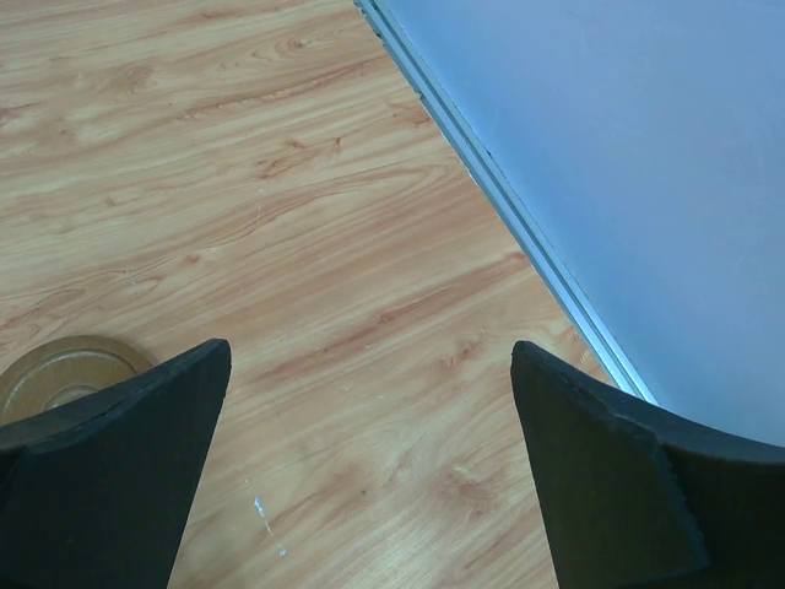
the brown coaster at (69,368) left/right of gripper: Left.
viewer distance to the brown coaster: 0.321 m.
